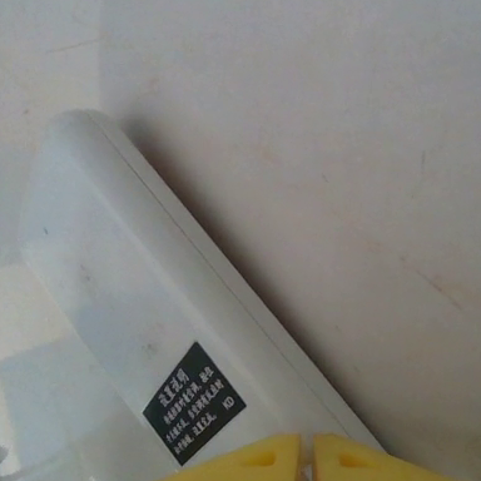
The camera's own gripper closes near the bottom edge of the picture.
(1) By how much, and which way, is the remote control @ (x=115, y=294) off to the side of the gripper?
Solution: Left 1.8 inches.
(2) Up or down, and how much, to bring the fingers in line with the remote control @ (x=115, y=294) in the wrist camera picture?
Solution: Up 0.7 inches.
